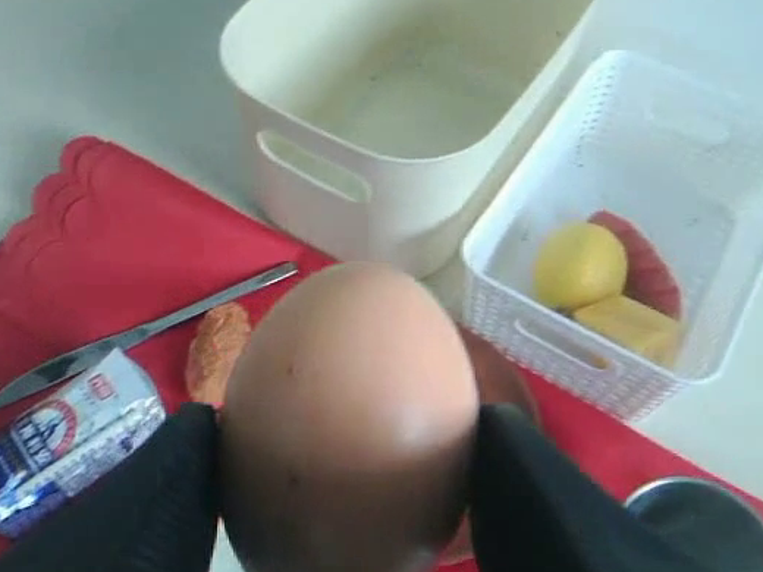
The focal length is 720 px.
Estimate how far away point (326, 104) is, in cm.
58.0
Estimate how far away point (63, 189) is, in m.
0.521
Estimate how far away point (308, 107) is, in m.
0.563
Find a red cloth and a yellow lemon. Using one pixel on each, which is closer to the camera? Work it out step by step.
Red cloth: pixel (121, 241), depth: about 51.2 cm
Yellow lemon: pixel (581, 269), depth: about 44.3 cm
Compare the depths: 44.3 < 51.2
Answer: yellow lemon
